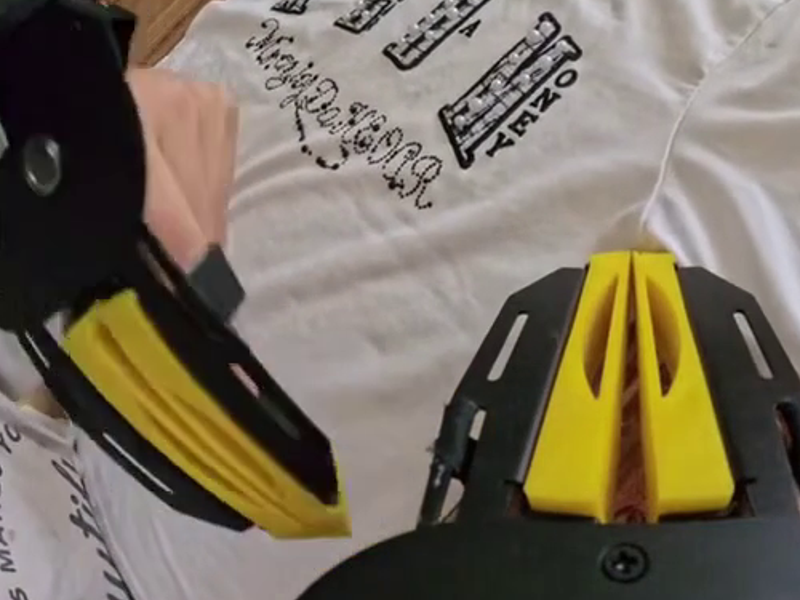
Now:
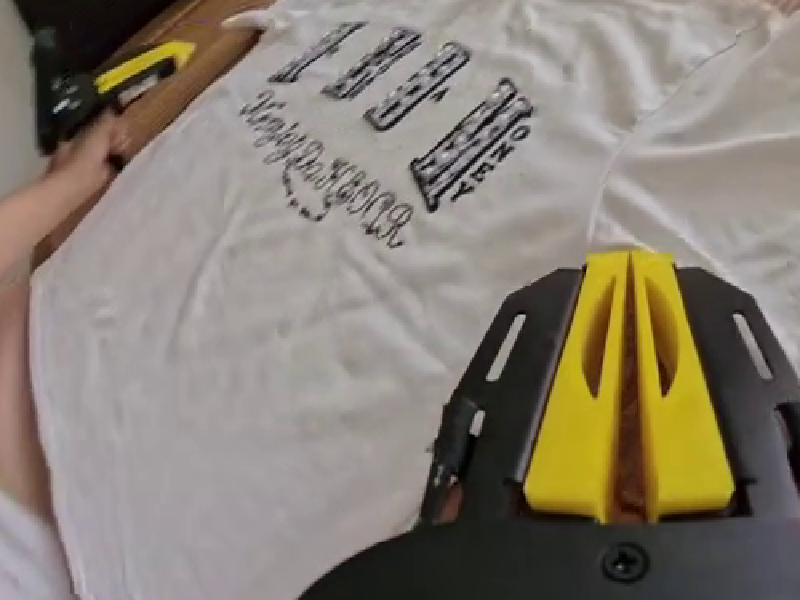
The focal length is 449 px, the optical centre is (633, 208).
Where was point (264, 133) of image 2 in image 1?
[274, 71]
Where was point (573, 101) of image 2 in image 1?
[626, 45]
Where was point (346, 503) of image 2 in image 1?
[375, 490]
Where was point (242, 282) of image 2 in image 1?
[255, 237]
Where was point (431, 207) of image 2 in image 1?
[464, 162]
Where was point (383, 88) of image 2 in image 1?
[404, 20]
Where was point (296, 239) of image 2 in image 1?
[312, 192]
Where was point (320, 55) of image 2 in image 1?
out of view
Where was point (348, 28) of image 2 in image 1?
out of view
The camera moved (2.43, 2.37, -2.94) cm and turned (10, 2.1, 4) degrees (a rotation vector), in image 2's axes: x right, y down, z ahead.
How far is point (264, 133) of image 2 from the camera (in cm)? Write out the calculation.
Match in image 1: (274, 71)
Lens distortion: too large to triangulate
Depth by eye: about 33.9 cm
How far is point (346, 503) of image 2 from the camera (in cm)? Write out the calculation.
Match in image 1: (375, 490)
Lens distortion: too large to triangulate
Depth by eye: about 16.7 cm
